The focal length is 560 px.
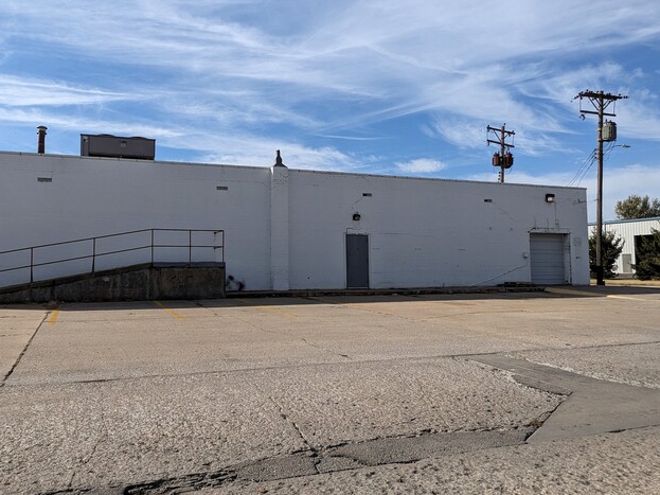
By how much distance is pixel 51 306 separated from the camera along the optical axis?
541 inches

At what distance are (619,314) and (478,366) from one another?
27.3ft

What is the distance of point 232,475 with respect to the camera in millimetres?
3326

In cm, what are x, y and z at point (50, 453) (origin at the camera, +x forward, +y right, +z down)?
(351, -184, 136)

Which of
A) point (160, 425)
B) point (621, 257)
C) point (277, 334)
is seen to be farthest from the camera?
point (621, 257)

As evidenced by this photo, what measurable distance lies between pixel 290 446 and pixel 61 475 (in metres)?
1.47

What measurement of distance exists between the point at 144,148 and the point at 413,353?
14.8 m

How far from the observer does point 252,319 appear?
452 inches

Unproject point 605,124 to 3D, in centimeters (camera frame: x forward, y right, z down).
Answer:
(2961, 1349, -612)

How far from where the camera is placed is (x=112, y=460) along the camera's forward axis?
3439mm

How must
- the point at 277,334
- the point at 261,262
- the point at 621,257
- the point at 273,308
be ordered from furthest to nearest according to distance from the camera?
the point at 621,257
the point at 261,262
the point at 273,308
the point at 277,334

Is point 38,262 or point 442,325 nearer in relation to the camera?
point 442,325

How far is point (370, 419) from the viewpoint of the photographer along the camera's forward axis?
4.51m

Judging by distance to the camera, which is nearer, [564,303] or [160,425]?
[160,425]

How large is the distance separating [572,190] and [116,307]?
69.2 ft

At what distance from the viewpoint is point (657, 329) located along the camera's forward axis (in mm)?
10844

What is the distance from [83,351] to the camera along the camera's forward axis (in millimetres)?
7273

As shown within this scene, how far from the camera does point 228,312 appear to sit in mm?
13037

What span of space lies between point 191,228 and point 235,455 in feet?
52.1

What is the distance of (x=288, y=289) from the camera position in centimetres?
1973

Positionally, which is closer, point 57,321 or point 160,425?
point 160,425

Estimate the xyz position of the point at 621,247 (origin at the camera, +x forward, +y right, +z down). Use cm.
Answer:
(4275, 2044, -3)

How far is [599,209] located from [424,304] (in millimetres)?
17155
